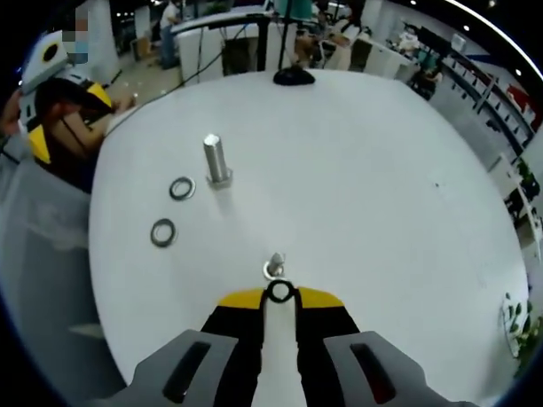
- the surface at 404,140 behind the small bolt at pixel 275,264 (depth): 7.4 inches.
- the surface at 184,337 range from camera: 2.0 inches.
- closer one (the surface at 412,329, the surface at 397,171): The surface at 412,329.
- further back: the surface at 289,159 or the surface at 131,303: The surface at 289,159.
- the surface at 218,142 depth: 6.9 inches.
